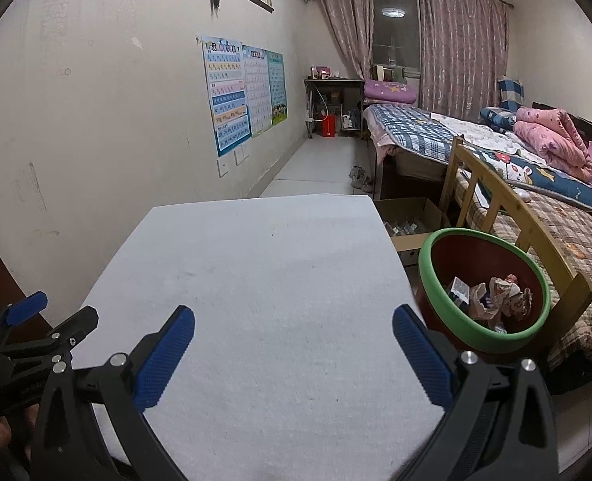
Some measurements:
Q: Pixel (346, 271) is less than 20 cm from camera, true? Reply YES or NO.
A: NO.
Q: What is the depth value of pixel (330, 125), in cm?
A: 269.8 cm.
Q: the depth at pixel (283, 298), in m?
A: 0.319 m.
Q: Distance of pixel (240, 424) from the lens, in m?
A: 0.187 m.
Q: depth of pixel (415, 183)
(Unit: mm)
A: 921 mm.
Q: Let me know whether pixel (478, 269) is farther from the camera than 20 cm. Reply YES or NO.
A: YES.
